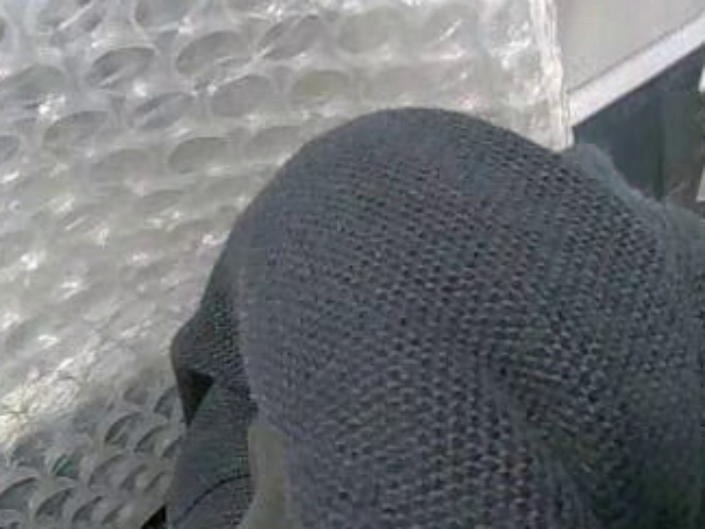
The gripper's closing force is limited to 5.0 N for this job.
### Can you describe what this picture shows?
A dark grey knitted fabric item is bunched up in front of a sheet of clear bubble wrap, with a pale surface and a dark area in the upper right corner.

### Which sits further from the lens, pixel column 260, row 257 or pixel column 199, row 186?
Pixel column 199, row 186 is further away.

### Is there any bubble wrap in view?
Yes, there is.

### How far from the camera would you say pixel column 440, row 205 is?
6.3 centimetres from the camera.

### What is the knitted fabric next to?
Clear bubble wrap.

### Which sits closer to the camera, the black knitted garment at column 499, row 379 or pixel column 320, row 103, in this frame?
That would be the black knitted garment at column 499, row 379.

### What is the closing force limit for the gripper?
5.0 N

